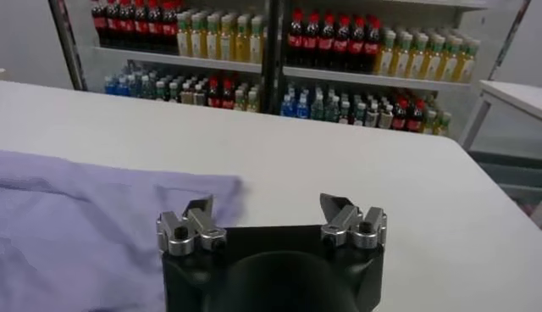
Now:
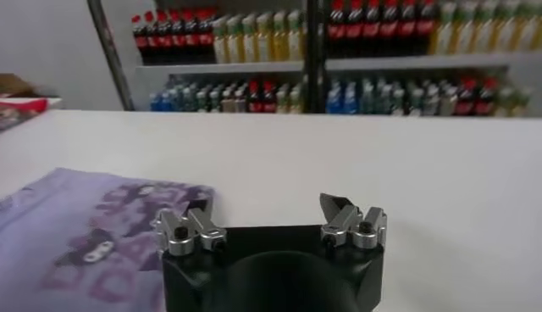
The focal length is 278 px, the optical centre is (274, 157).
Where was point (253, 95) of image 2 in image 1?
[212, 90]
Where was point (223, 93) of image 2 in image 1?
[183, 85]
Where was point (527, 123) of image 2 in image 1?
[422, 137]
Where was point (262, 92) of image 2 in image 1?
[221, 89]
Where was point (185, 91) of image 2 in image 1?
[144, 78]
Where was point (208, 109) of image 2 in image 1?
[166, 99]
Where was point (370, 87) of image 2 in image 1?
[321, 96]
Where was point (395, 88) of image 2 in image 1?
[343, 99]
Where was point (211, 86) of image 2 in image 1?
[171, 77]
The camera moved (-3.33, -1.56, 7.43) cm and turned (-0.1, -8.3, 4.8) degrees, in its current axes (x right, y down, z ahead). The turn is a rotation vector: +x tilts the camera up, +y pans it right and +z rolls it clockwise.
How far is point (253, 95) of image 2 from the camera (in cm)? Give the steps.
Match in image 1: (212, 90)
Lens distortion: small
Corrected for the turn = (212, 90) rotated by (0.1, 8.3, -4.8) degrees = (248, 95)
Parallax in x = 248 - 253 = -5 px, too small to triangulate
Depth by eye ~ 141.1 cm
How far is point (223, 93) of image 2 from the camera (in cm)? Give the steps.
Match in image 1: (183, 85)
Lens distortion: small
Corrected for the turn = (183, 85) rotated by (0.1, 8.3, -4.8) degrees = (220, 93)
Parallax in x = 220 - 223 = -3 px, too small to triangulate
Depth by eye ~ 144.4 cm
